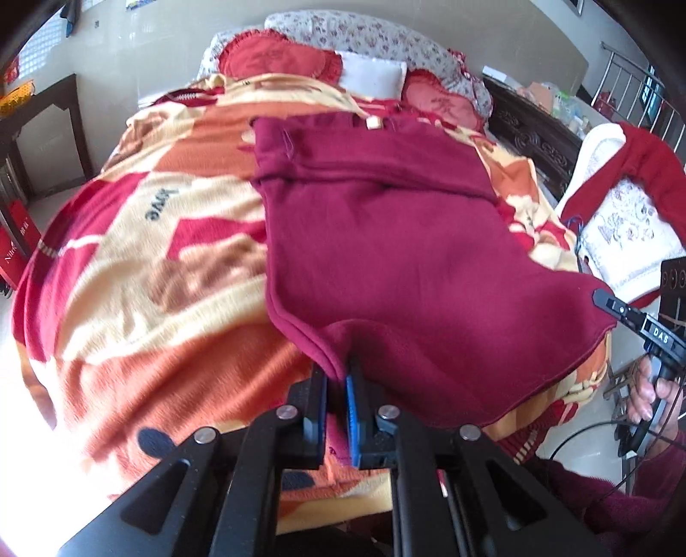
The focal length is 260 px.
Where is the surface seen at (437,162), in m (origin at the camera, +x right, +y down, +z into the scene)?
(0.173, -0.215, 0.368)

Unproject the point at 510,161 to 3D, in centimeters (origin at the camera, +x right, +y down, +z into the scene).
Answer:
(53.1, -39.1, 57.2)

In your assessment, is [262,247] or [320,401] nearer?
[320,401]

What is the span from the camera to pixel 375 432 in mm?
74

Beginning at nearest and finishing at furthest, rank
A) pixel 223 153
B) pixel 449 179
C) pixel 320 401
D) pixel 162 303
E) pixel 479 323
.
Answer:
pixel 320 401
pixel 162 303
pixel 479 323
pixel 223 153
pixel 449 179

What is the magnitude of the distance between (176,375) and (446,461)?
16.0 cm

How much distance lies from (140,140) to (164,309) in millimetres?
350

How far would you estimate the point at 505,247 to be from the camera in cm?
30.3

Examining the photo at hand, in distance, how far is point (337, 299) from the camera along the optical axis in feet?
0.693

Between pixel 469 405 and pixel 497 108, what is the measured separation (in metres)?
1.659

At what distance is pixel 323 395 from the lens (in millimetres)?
93

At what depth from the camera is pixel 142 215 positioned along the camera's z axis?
22.8cm

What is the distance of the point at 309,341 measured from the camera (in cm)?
12.3

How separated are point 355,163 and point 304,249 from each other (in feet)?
0.546

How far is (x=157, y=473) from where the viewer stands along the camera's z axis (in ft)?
0.157

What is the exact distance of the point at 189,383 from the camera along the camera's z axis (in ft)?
0.490

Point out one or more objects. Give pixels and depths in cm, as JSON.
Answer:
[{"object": "white pillow", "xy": [371, 77], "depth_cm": 70.0}, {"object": "maroon fleece garment", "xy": [407, 240], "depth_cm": 27.4}]
